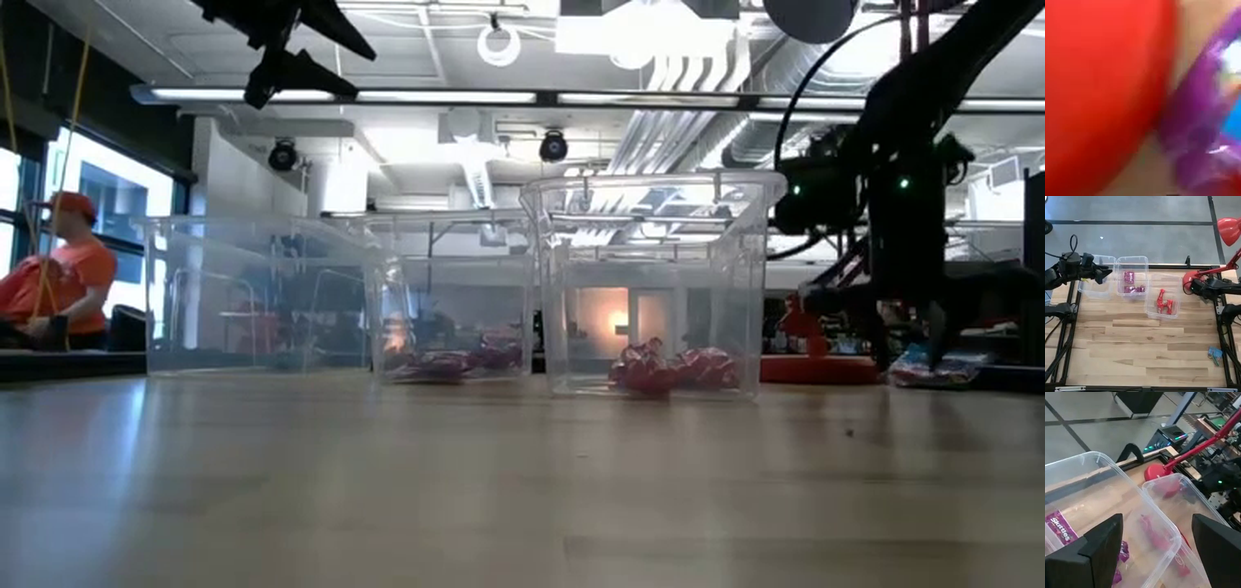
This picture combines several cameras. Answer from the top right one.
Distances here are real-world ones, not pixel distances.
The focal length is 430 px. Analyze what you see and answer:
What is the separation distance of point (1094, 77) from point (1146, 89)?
0.015 metres

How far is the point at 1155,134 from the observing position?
0.141 m

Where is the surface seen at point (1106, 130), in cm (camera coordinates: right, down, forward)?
(-0.9, 0.9, 12.0)

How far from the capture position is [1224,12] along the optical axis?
5.77 inches

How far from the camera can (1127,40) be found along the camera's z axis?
0.415 ft

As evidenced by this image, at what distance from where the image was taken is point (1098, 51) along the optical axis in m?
0.125

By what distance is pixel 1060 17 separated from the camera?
5.07 inches

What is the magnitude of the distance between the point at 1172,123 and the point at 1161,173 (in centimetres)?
1.7

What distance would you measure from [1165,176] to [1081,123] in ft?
0.114

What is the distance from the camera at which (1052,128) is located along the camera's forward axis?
0.389 ft

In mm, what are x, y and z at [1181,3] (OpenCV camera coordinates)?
(13, -31, 147)

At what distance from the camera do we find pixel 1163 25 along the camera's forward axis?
0.130 m

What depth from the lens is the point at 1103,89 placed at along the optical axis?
0.399 ft

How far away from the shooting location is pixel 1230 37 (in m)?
0.138

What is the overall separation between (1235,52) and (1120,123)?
0.141ft

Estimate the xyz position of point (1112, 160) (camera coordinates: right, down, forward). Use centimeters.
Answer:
(-0.8, 1.8, 12.6)
